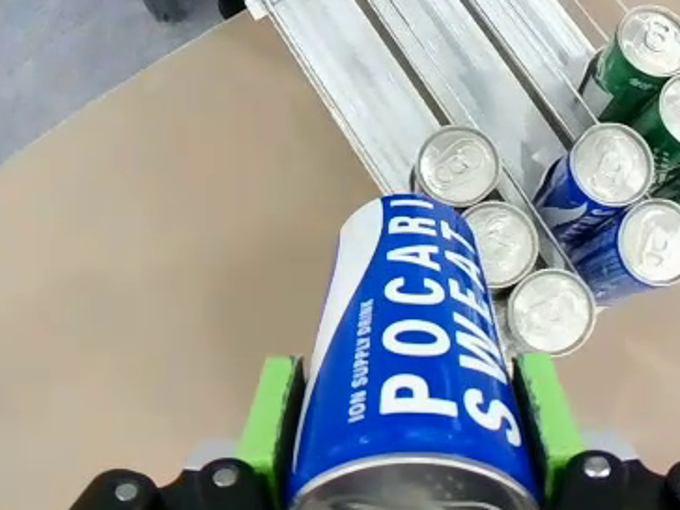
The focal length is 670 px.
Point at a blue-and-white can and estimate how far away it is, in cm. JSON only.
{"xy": [647, 249], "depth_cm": 37.3}
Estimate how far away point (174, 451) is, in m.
0.475
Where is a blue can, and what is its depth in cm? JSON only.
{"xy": [415, 492], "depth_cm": 10.3}
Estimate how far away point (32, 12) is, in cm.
153.5
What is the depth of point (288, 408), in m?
0.129
